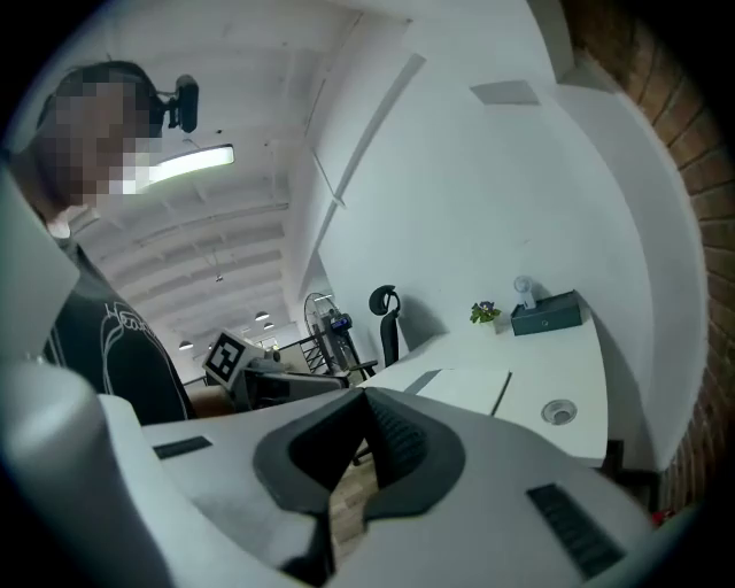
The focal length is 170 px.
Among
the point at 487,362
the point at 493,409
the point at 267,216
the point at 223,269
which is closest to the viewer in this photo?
the point at 493,409

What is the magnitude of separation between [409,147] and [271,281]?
493.5 centimetres

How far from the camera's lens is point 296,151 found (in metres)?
1.797

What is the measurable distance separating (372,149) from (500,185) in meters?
0.855

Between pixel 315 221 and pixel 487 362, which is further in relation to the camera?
pixel 315 221

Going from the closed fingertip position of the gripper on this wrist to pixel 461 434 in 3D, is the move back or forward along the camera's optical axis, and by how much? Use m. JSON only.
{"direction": "back", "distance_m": 0.053}

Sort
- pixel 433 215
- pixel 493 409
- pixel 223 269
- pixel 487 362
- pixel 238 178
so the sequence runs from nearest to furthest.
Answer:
pixel 493 409 < pixel 487 362 < pixel 433 215 < pixel 238 178 < pixel 223 269

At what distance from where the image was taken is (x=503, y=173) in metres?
0.476

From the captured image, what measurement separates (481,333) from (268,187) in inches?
130.75

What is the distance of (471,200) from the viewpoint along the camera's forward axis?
0.622m

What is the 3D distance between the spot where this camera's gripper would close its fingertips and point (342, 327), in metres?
1.485

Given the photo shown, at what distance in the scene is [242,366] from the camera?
0.575 feet

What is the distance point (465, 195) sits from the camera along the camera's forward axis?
63.5 cm

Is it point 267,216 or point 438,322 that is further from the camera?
point 267,216

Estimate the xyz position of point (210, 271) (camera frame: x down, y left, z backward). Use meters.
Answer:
(-0.578, 3.642, -3.177)

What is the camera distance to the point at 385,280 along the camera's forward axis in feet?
4.221

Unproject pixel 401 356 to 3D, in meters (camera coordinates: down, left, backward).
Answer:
(0.501, -0.275, -1.388)

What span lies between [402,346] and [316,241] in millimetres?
1620

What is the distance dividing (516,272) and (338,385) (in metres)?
0.750

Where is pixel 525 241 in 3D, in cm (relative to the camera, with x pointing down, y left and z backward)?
(-20.6, -58.8, -50.2)

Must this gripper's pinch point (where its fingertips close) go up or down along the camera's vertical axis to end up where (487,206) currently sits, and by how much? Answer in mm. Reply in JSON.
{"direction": "up", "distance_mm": 422}

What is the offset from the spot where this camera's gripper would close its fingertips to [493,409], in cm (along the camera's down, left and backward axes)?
(17.5, -25.9, -16.3)

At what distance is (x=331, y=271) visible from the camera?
6.991 feet

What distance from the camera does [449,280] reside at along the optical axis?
0.843m

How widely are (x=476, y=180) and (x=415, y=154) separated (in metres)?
0.373

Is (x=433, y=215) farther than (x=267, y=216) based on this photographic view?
No

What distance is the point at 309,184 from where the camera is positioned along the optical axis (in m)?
1.774
